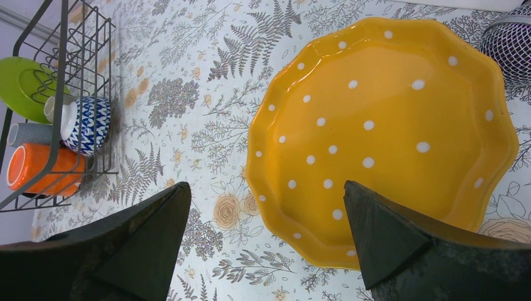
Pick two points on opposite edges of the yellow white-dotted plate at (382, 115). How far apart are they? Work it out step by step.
Real size ≈ 19.0 cm
Edge pixels: (248, 180), (504, 97)
Size in pixels = √((504 − 248)² + (180 − 97)²) = 269 px
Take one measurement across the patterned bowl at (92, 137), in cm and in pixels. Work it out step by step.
Real size ≈ 10.1 cm
Edge pixels: (83, 154), (87, 96)
Size in pixels = √((87 − 83)² + (154 − 96)²) = 58 px
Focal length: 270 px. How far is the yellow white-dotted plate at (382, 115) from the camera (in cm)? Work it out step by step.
Distance from the camera = focal length × real size / size in pixels = 270 × 19.0 / 269 = 19.1 cm
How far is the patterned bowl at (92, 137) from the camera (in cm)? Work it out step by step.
Distance from the camera = focal length × real size / size in pixels = 270 × 10.1 / 58 = 47.0 cm
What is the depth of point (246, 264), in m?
0.30
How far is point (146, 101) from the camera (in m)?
0.47
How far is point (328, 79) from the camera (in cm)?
24.2
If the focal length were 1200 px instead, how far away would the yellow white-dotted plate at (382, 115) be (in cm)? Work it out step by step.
Distance from the camera = focal length × real size / size in pixels = 1200 × 19.0 / 269 = 84.8 cm
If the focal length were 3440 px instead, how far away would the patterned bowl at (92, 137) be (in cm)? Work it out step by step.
Distance from the camera = focal length × real size / size in pixels = 3440 × 10.1 / 58 = 599.0 cm
